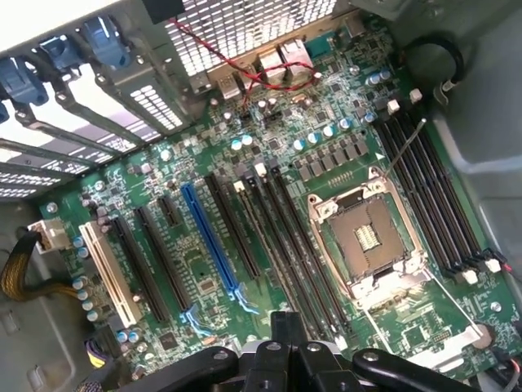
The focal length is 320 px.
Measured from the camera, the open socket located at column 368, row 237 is 26.4 centimetres away.
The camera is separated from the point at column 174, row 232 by 26.1 centimetres.
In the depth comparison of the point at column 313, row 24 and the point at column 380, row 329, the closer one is the point at column 313, row 24.
